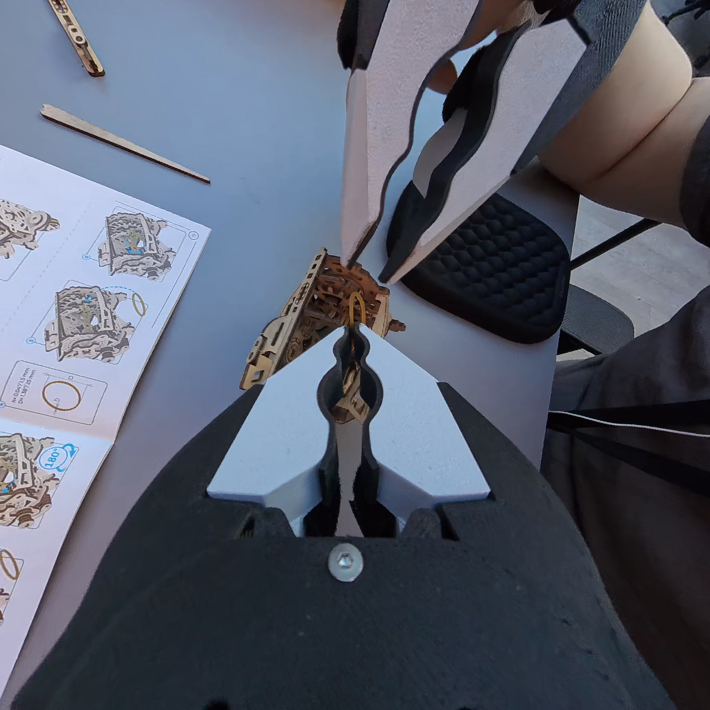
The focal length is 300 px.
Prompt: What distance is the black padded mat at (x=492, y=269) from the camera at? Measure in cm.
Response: 26.0 cm

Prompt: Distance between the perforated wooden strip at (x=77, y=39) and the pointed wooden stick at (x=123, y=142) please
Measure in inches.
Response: 2.8 in

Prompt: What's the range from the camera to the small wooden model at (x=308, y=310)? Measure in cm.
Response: 15.5 cm

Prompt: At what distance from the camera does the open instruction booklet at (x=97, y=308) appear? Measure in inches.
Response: 7.1 in

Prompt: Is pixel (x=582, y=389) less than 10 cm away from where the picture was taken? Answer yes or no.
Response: No

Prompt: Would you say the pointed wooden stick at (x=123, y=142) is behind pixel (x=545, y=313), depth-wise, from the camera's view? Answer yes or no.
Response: No

